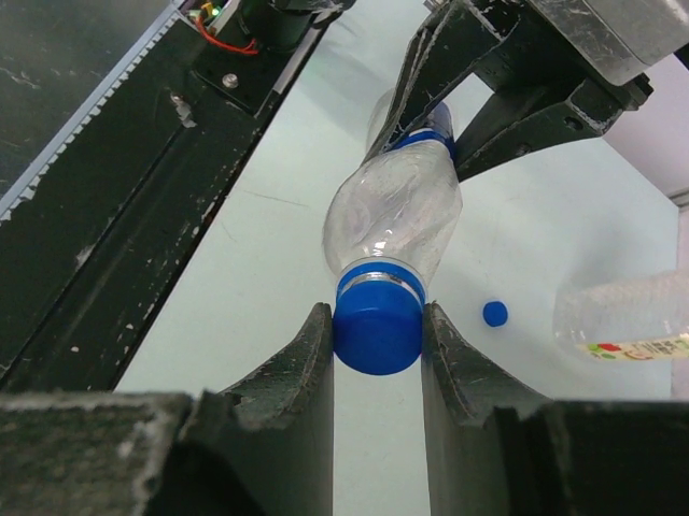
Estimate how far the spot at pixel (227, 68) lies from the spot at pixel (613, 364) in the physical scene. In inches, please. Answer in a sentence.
The direct distance between the spot at pixel (613, 364) and the spot at pixel (227, 68) works out to 24.5 in.
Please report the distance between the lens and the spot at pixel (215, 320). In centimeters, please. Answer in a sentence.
Measured from the camera, the spot at pixel (215, 320) is 40.8 cm away.
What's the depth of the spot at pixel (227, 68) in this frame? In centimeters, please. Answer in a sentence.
Seen from the camera, the spot at pixel (227, 68) lies at a depth of 46.3 cm.
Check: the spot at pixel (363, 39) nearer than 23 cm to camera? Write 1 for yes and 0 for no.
0
